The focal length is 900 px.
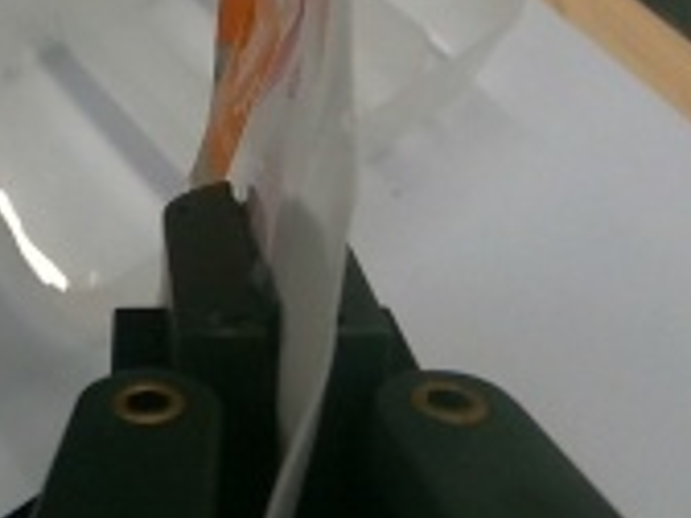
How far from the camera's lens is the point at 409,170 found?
1.210ft

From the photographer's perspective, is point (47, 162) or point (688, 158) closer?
point (47, 162)

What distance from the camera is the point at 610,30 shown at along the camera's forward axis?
45.7 centimetres

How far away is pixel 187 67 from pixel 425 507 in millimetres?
331

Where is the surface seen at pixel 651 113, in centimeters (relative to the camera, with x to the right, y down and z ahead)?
(12.7, -6.3, 40.9)

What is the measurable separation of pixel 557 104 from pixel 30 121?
221 millimetres

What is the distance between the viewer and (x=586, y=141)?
0.395m

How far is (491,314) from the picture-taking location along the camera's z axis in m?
0.344

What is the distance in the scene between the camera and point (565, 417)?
330mm

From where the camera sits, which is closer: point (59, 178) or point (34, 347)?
point (34, 347)

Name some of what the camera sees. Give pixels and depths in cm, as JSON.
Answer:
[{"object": "tub", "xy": [158, 22], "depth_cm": 38.1}]

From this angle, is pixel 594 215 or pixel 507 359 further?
pixel 594 215

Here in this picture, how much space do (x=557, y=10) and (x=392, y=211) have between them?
166 millimetres

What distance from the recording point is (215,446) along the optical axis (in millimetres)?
67

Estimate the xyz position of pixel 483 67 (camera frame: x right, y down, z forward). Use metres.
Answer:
(0.058, -0.083, 0.404)

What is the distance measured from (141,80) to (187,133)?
1.30 inches

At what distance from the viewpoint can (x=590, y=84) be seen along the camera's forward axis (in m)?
0.411

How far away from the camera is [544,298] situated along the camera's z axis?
35.3 cm
